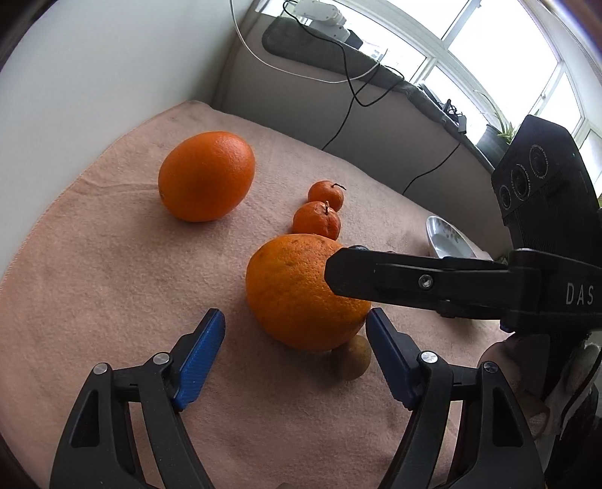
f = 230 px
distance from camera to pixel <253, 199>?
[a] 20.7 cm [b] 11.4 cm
[a]
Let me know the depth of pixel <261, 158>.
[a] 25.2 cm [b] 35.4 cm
[a]
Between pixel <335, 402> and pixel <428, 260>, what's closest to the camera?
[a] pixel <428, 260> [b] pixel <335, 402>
[a]
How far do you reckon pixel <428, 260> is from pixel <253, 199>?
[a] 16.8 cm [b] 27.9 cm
[a]
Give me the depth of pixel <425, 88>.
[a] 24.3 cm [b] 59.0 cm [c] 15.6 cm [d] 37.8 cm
[b]
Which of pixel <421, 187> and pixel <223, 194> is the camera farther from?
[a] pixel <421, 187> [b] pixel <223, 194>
[a]
